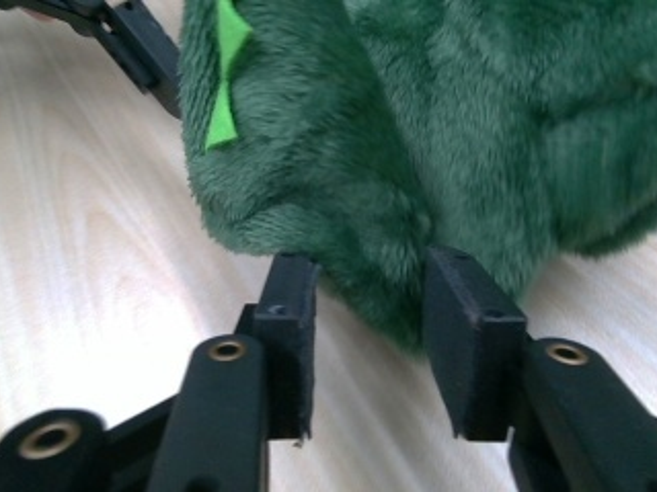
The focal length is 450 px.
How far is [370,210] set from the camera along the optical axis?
96 millimetres

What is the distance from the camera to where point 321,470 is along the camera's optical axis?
0.403 feet

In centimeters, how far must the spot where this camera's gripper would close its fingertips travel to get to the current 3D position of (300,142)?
3.6

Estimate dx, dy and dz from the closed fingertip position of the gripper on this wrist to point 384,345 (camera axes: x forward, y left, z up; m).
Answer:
(0.027, -0.009, -0.024)

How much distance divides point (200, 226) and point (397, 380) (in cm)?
9.3

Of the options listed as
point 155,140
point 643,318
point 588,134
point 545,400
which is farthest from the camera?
point 155,140

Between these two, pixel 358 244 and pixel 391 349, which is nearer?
pixel 358 244

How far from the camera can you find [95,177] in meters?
0.19

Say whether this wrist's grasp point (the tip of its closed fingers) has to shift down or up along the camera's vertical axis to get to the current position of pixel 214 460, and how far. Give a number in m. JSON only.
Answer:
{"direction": "down", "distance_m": 0.017}

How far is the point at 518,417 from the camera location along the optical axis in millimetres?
71

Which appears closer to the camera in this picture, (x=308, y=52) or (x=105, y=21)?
(x=308, y=52)

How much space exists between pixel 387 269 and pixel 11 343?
0.14 m

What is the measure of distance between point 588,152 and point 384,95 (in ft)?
0.17

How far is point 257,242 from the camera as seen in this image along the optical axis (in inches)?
3.97

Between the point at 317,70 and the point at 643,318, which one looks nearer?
the point at 317,70

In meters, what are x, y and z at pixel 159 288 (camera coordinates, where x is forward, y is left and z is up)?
(0.159, 0.061, -0.015)

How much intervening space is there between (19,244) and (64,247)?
21mm

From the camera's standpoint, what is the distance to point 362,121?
10.7cm

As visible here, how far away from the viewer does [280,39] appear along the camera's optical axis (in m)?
0.11

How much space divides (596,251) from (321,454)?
0.302ft

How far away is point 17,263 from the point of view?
174mm

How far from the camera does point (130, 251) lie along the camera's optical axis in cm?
16.9

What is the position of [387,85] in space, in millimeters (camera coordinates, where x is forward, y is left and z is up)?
(119, -16, 43)

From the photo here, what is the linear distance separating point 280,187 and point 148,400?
0.09 meters

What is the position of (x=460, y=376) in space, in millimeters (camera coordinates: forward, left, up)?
(75, -22, -22)

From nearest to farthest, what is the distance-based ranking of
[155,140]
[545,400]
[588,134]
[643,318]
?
[545,400] → [588,134] → [643,318] → [155,140]

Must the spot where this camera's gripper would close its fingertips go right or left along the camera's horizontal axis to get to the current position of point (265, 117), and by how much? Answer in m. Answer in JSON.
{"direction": "left", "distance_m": 0.022}
